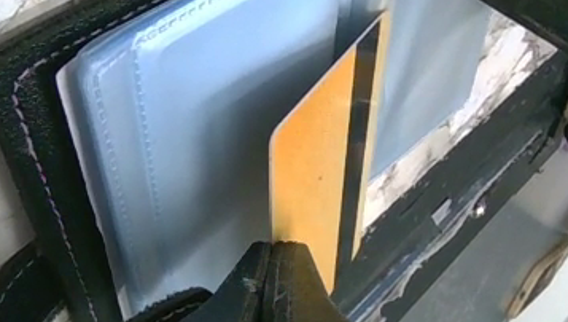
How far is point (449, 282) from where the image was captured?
0.433m

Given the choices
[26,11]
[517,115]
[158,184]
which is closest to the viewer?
[26,11]

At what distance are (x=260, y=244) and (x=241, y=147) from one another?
2.0 centimetres

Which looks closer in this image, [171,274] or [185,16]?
[185,16]

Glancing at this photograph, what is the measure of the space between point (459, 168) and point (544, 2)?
148 mm

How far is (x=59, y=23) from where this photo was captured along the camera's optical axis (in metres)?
0.100

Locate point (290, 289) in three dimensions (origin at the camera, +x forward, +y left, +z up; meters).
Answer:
(0.110, -0.001, -0.021)

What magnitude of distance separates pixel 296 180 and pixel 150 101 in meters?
0.043

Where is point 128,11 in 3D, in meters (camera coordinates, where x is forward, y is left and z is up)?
(0.108, 0.024, 0.023)

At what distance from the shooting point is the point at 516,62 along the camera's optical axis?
30.4cm

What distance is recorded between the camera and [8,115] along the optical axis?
9.9 cm

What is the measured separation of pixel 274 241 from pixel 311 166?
0.018 metres

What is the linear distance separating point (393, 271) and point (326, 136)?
0.598ft

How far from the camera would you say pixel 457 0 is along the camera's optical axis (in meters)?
0.184

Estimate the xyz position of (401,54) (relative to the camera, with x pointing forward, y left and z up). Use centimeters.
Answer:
(17.5, -3.0, 2.7)

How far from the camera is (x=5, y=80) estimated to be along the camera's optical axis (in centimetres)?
9.6

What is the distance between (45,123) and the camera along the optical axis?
4.09 inches

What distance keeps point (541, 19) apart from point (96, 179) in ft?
0.420

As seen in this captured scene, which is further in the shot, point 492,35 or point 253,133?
point 492,35

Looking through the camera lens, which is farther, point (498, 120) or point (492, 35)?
point (498, 120)

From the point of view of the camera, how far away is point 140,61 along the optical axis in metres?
0.107

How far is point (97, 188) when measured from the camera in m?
0.116

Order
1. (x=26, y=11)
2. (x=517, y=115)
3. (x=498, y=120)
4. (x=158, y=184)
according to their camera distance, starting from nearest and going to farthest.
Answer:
(x=26, y=11), (x=158, y=184), (x=498, y=120), (x=517, y=115)
